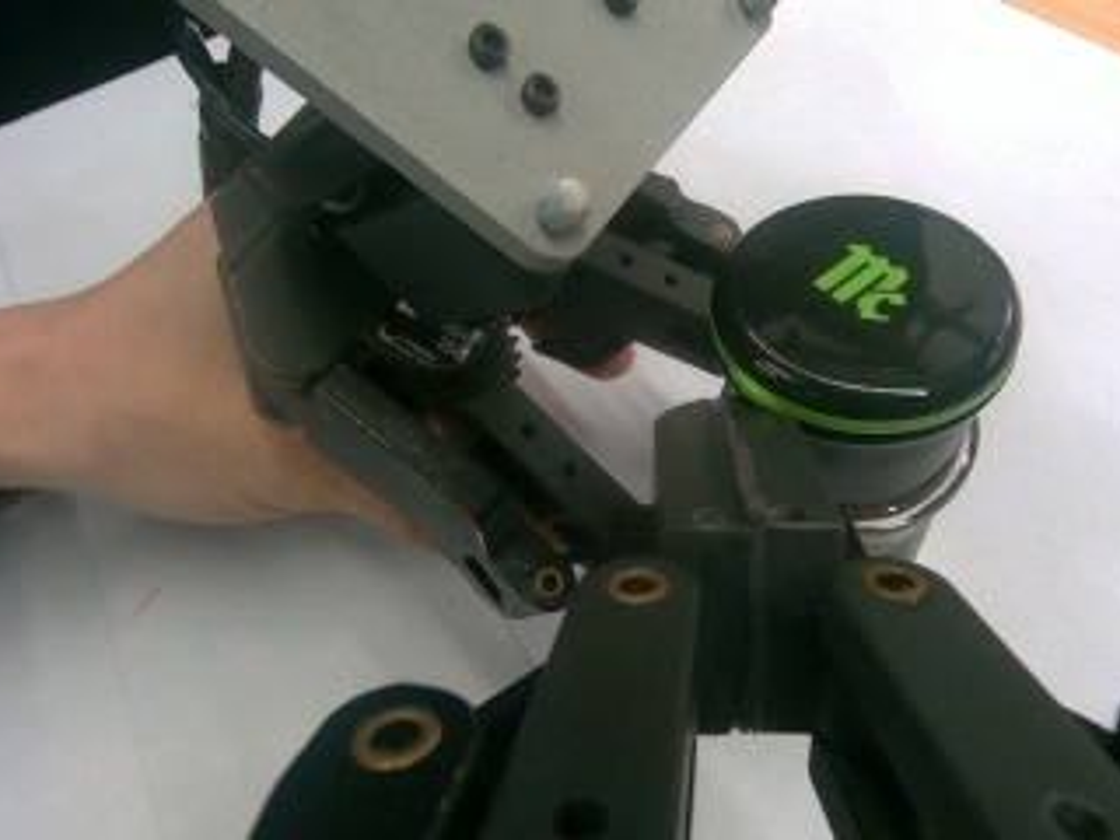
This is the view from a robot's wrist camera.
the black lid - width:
39 mm.
